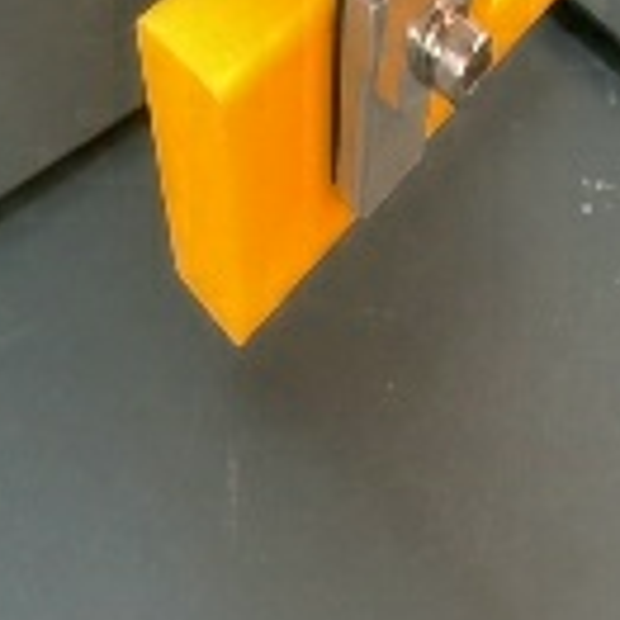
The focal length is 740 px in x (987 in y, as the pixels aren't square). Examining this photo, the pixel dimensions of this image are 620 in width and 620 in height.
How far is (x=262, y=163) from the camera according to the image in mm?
126

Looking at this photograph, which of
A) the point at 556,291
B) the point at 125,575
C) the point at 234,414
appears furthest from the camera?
the point at 556,291

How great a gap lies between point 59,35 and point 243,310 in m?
0.110

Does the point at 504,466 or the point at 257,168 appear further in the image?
the point at 504,466

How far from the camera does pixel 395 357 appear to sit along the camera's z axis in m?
0.202

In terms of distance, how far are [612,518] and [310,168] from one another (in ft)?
0.349

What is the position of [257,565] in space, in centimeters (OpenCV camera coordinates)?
(-1.2, 4.4, 17.4)

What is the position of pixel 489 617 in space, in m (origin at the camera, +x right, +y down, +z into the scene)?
(0.041, 0.053, 0.172)

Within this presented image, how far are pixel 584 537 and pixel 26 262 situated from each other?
15.8 centimetres

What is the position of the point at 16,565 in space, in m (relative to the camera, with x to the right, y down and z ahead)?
(-0.068, 0.044, 0.170)

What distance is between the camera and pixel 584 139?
0.243 meters

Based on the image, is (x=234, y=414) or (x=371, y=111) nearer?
(x=371, y=111)

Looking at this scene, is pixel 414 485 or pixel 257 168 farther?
pixel 414 485

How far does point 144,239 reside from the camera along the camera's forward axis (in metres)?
0.214

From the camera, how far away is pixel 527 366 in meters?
0.203

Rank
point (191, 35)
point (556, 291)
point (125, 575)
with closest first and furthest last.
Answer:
1. point (191, 35)
2. point (125, 575)
3. point (556, 291)

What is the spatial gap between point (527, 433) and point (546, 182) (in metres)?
0.070

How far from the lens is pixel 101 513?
0.177m

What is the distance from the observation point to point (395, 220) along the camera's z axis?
0.223 metres

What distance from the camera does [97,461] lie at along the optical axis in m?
0.182

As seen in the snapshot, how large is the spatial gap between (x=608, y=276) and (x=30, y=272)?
167 mm

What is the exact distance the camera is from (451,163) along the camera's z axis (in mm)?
235

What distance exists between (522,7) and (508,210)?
0.213ft
